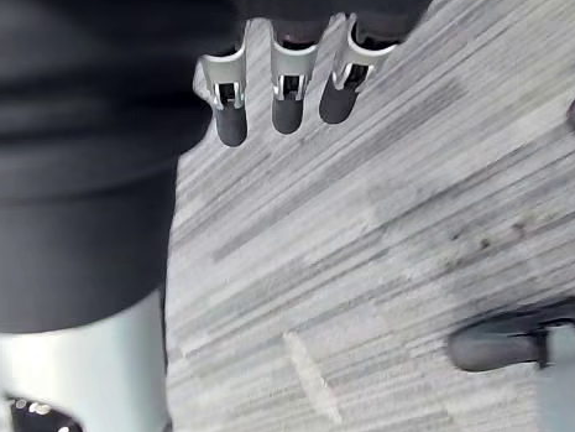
The image puts the spot at (293,326) at a depth of 72.3 centimetres.
Given the spot at (47,289) and the spot at (287,412), the farther one from the lens is the spot at (287,412).
The image puts the spot at (537,203) at a depth of 54.8 centimetres.
The spot at (422,431) lies at roughly 66.6 centimetres from the camera.
The distance from the spot at (47,289) to the spot at (497,145) is 59.6 centimetres.
